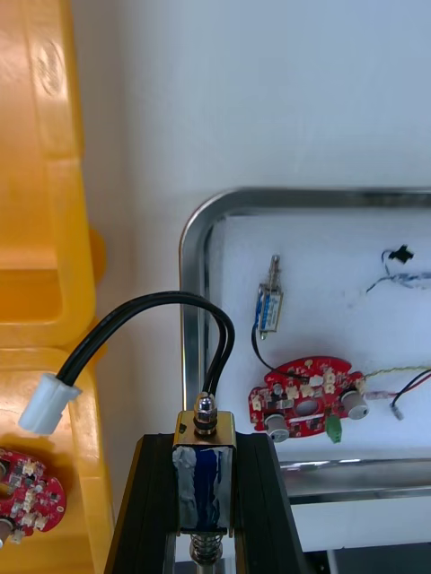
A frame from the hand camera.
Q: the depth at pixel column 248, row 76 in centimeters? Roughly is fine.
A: 21
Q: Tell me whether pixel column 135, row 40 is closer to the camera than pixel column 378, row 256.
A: yes
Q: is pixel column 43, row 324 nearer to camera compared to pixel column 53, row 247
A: yes
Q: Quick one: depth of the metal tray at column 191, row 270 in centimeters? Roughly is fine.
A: 21
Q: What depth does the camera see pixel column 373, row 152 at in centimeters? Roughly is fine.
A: 22
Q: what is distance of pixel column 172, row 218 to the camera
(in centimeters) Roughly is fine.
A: 23
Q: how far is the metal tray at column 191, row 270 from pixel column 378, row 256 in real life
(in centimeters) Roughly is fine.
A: 13
